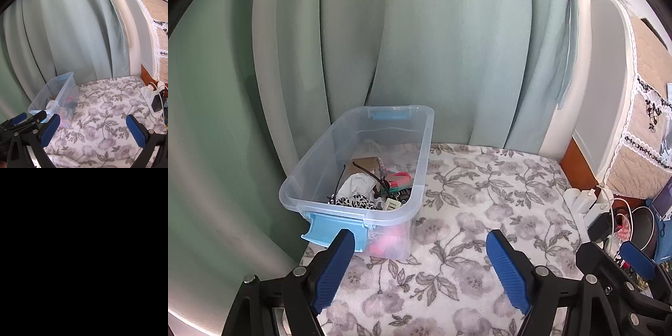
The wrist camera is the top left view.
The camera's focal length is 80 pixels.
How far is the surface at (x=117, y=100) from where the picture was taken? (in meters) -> Roughly 0.370 m
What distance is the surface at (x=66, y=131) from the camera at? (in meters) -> Roughly 0.331 m
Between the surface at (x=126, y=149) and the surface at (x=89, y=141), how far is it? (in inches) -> Roughly 5.9 in
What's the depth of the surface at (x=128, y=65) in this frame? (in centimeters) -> Roughly 46.8 cm
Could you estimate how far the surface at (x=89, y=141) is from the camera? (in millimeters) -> Roughly 255 mm
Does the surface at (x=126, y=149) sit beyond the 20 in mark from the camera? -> No
